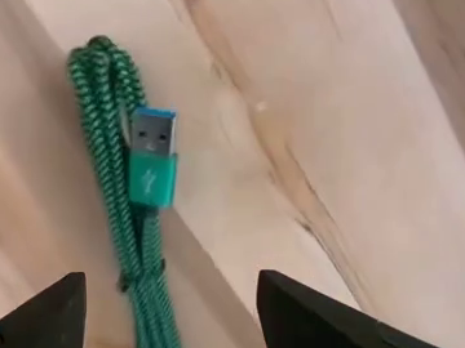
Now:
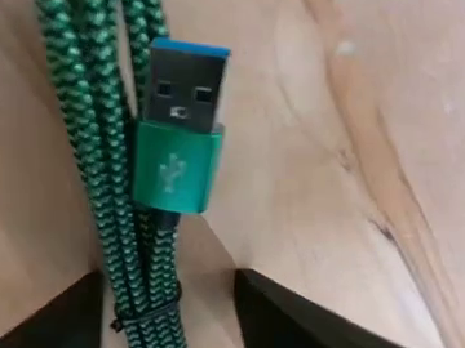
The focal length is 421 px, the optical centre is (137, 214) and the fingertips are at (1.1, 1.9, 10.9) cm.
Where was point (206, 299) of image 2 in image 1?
[187, 276]
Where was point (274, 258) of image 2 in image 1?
[229, 245]
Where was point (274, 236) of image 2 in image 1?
[228, 231]
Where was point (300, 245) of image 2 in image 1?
[246, 236]
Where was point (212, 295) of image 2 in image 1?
[191, 274]
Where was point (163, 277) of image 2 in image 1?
[151, 251]
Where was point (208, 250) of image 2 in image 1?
[187, 241]
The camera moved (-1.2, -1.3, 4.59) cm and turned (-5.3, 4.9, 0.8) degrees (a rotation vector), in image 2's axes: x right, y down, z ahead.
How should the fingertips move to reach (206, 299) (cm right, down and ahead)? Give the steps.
Match in image 1: (187, 276)
Lens distortion: small
Without the rotation = (187, 276) rotated by (5.3, -4.9, -0.8) degrees = (151, 236)
Shift in y = 236 - 299 = -63 px
Pixels from centre = 236 - 214 = 22 px
Depth = (focal length * move down - pixels from centre * move ahead) / shift = (421 * (-1.3) - 22 * 4.59) / (-63) = (-547.3 - 100.98) / (-63) = -648.28 / (-63) = 10.3 cm
Right of the camera = (x - centre x) * depth / focal length = (206 - 137) * 10.3 / 421 = 1.7 cm
Down from the camera = (y - centre y) * depth / focal length = (299 - 214) * 10.3 / 421 = 2.1 cm
From the fingertips = (right, down, depth) - fingertips = (1.7, 2.1, 10.3) - (1.1, 1.9, 10.9) = (0.6, 0.2, -0.6) cm
Between the fingers? yes
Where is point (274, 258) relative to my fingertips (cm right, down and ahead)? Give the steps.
Match in image 1: (229, 245)
Lens distortion: small
Without the rotation = (229, 245) rotated by (5.3, -4.9, -0.8) degrees = (192, 205)
Shift in x = 192 - 274 = -82 px
Pixels from centre = 192 - 137 = 55 px
Depth = (focal length * move right - pixels from centre * move ahead) / shift = (421 * (-1.2) - 55 * 4.59) / (-82) = (-505.2 - 252.45) / (-82) = -757.65 / (-82) = 9.2 cm
Right of the camera = (x - centre x) * depth / focal length = (274 - 137) * 9.2 / 421 = 3.0 cm
Down from the camera = (y - centre y) * depth / focal length = (258 - 214) * 9.2 / 421 = 1.0 cm
From the fingertips = (right, down, depth) - fingertips = (3.0, 1.0, 9.2) - (1.1, 1.9, 10.9) = (1.9, -0.9, -1.7) cm
Between the fingers? maybe
